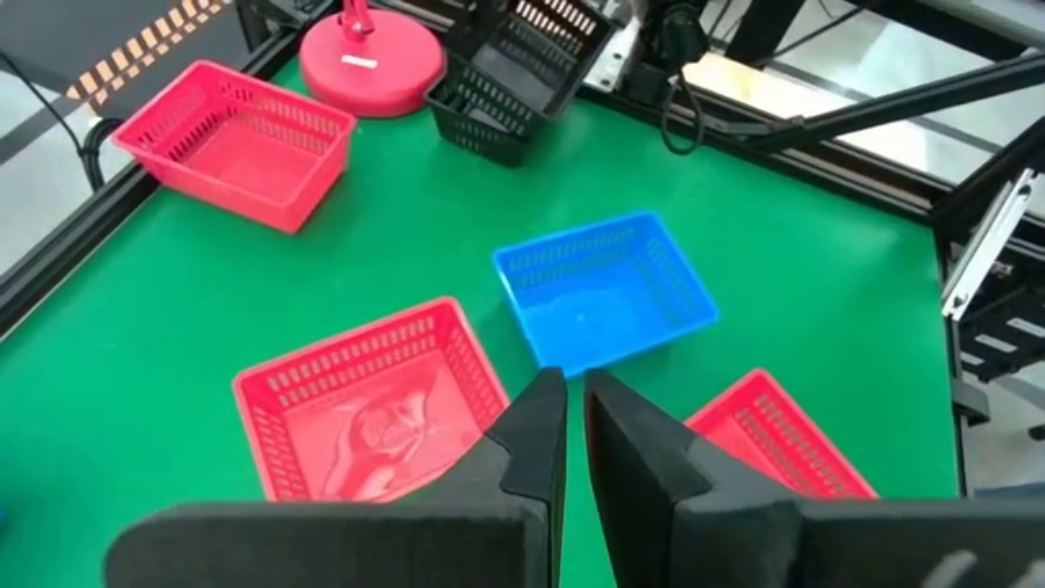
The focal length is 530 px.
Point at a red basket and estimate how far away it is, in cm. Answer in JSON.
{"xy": [234, 139], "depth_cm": 48.2}
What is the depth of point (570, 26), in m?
0.60
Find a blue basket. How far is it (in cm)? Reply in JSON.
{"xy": [608, 294], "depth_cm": 46.7}
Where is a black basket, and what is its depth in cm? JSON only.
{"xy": [524, 46], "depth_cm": 56.8}
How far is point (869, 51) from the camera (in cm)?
226.9
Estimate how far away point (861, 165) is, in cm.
59.5
